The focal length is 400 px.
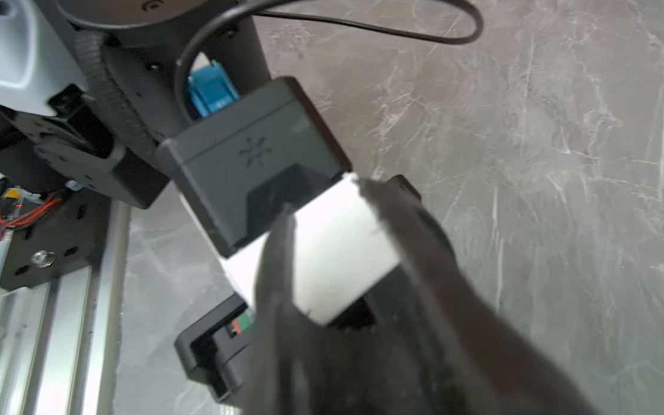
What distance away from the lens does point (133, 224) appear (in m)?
0.36

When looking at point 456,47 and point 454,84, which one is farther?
point 456,47

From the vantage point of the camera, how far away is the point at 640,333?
0.21 meters

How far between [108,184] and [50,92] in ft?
0.16

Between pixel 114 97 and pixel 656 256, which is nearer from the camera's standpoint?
pixel 114 97

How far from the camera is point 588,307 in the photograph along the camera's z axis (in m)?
0.23

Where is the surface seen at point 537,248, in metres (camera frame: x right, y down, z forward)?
(0.140, 0.026, 0.255)

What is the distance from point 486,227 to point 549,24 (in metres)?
0.24

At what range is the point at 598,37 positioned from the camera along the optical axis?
0.33m

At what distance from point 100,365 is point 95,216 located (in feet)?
0.37

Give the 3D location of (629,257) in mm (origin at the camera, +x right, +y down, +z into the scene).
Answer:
(194, 32, 233)

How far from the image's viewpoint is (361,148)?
34.2 cm

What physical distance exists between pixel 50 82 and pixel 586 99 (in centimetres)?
35.3

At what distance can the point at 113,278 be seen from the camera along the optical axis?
0.34 metres

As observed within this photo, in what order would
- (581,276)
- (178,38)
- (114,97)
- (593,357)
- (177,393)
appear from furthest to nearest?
1. (177,393)
2. (581,276)
3. (593,357)
4. (114,97)
5. (178,38)

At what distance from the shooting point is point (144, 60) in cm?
14.3

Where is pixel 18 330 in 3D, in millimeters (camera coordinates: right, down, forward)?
(-208, 75, 339)

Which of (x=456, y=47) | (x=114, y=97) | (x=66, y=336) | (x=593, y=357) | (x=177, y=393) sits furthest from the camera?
(x=456, y=47)

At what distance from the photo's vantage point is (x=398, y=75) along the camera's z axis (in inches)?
14.81

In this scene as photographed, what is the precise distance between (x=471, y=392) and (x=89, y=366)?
0.31 metres

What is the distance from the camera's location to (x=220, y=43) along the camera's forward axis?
0.15m

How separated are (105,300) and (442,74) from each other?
317mm

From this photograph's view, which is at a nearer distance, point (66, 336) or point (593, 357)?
point (593, 357)
